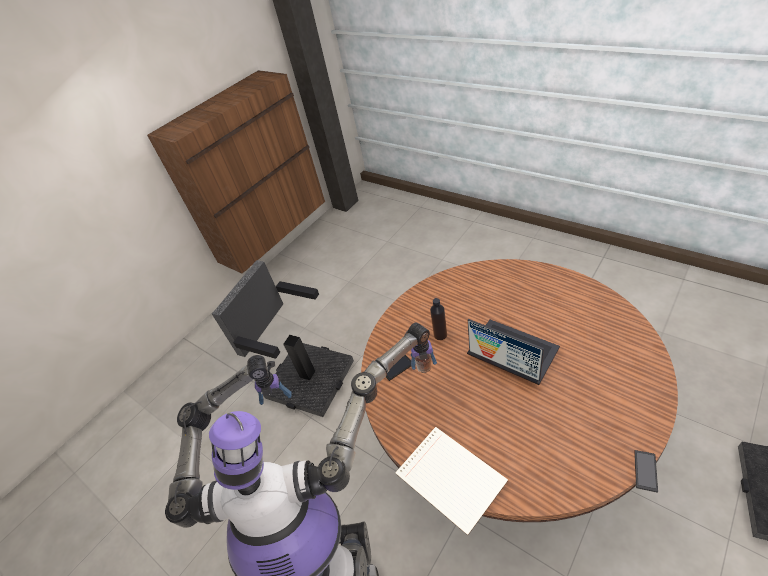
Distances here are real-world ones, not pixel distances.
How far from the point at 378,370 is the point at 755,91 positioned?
2.622 metres

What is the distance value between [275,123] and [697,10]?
262.9cm

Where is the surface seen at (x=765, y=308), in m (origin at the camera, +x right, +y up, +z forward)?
(2.463, -0.132, 3.069)

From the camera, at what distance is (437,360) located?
229.3cm

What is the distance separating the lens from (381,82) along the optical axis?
13.379 ft

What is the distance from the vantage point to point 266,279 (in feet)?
9.572

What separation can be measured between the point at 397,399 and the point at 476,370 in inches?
15.45

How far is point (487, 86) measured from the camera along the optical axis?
3.478 m

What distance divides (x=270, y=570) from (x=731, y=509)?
2.190 metres

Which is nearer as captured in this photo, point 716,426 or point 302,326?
point 716,426

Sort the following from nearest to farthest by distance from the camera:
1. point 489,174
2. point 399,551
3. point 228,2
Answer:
point 399,551, point 228,2, point 489,174

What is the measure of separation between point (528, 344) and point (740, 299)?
2.114 m

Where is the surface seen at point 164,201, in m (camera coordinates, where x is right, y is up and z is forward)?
(-1.501, 0.592, 3.251)

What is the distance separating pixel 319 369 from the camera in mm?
3235

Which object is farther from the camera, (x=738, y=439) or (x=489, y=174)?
(x=489, y=174)

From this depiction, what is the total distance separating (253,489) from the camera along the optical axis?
1.520m

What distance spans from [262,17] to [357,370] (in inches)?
102.46

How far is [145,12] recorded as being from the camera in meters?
2.780

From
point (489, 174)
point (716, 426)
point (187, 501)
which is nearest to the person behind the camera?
point (187, 501)

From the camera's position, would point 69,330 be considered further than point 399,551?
Yes

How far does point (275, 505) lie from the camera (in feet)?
5.005

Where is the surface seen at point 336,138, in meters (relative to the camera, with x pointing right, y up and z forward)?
(-0.414, 1.304, 4.145)

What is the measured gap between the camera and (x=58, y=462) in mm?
3124
